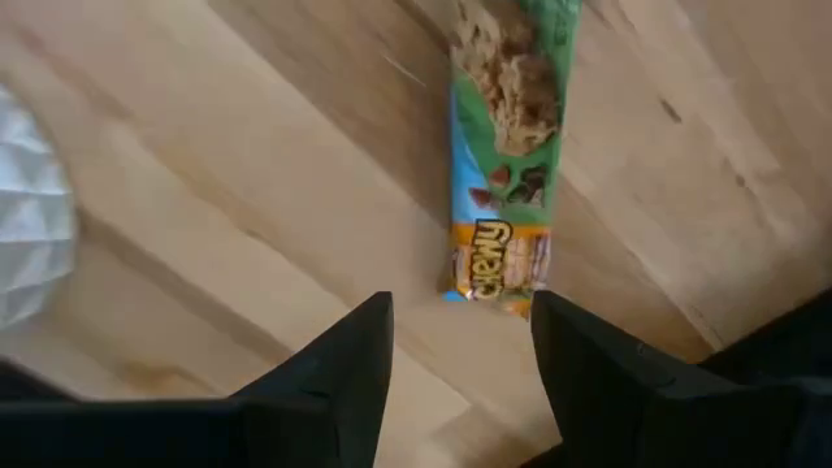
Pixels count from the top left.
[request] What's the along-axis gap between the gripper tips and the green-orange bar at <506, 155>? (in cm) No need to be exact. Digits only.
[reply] 4
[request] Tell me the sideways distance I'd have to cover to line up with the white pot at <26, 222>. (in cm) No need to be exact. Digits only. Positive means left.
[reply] 13
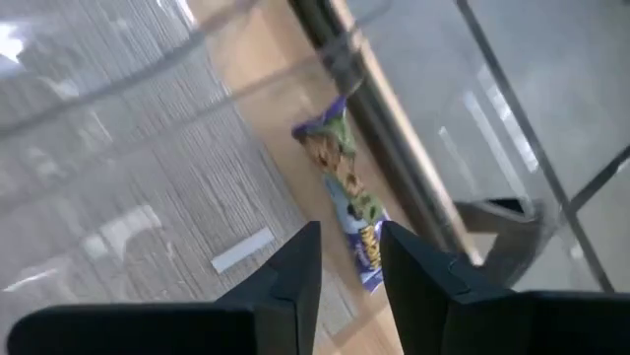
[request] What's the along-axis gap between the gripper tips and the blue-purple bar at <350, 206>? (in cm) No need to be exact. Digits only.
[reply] 10
